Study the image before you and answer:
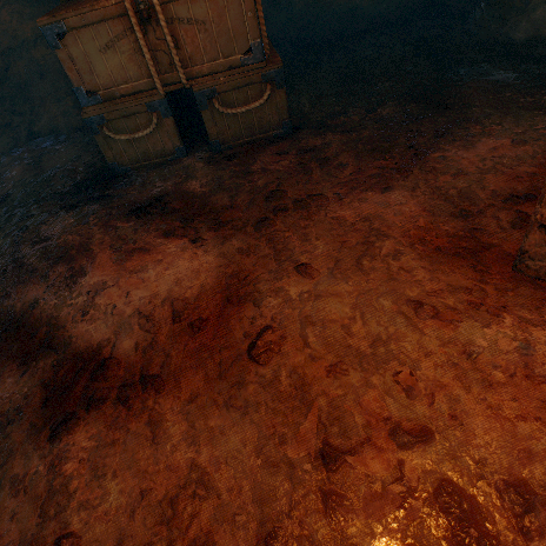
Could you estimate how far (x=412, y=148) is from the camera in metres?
3.75

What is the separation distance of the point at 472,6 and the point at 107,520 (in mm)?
7427

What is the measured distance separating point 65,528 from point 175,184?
123 inches

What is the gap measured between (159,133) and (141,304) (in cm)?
232

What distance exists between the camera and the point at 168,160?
445 cm

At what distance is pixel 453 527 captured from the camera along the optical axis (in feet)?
5.70

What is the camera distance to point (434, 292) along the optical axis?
250 cm

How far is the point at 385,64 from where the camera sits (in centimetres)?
510

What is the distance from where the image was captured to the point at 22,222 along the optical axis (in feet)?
13.3

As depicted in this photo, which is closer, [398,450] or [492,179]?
[398,450]

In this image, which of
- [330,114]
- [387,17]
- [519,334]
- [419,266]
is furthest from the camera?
[387,17]

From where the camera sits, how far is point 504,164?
332 centimetres

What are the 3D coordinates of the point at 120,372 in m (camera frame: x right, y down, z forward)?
(-1.08, 0.70, 2.59)

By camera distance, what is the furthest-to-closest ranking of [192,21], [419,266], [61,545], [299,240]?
1. [192,21]
2. [299,240]
3. [419,266]
4. [61,545]

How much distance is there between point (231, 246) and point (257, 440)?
1.64 metres

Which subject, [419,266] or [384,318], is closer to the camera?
[384,318]

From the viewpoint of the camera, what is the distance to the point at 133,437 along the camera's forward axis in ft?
7.22

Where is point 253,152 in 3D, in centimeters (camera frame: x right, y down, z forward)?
(-24, -139, 428)

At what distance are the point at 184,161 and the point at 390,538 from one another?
3919 millimetres

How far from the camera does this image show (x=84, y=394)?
2490 mm

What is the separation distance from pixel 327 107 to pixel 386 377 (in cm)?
359

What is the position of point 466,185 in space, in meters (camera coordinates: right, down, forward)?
(1.59, -0.73, 3.24)

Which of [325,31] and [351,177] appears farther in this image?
[325,31]
